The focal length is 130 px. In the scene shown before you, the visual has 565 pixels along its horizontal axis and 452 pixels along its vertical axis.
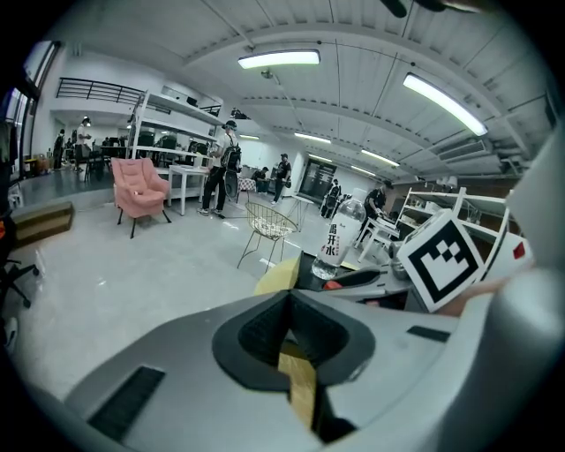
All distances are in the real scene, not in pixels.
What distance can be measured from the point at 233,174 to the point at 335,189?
10.785 feet

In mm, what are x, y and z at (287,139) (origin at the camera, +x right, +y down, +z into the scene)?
(107, -3255, 4570)

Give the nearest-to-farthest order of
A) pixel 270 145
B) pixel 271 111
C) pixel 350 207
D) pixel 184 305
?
pixel 350 207 < pixel 184 305 < pixel 271 111 < pixel 270 145

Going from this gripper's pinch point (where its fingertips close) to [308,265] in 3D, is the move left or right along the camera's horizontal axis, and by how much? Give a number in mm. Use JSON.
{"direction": "right", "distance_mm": 57}

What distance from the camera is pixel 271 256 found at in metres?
1.736

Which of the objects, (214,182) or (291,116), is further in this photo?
(291,116)

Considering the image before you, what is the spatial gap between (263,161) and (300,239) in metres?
3.964

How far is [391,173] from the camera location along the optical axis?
4.111 m

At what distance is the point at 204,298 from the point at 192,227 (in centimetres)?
121.7

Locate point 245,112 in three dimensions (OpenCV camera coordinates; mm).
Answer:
(-1173, -3409, 3274)

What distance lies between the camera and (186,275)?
102.9 centimetres

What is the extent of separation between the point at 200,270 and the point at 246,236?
0.942m

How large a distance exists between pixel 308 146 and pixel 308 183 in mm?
1456

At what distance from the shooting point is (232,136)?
1.877m

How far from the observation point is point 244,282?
1.218 m

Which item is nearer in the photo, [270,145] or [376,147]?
[376,147]

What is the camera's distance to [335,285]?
19.0cm

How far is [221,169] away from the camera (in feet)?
6.583

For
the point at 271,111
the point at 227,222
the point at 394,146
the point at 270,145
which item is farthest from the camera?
the point at 270,145

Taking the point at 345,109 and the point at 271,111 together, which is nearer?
the point at 345,109

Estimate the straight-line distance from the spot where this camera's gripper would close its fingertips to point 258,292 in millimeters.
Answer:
239

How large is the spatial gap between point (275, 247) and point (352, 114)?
3.133m

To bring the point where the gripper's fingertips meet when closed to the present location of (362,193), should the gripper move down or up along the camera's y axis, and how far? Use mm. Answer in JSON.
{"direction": "up", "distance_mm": 116}

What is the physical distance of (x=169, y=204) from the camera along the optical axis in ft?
6.644

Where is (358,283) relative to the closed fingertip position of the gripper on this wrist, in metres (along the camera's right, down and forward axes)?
(0.110, 0.041, 0.076)

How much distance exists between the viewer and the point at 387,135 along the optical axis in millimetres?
2411

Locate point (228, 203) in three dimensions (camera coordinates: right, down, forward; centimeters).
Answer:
(-137.2, -51.6, 309.5)
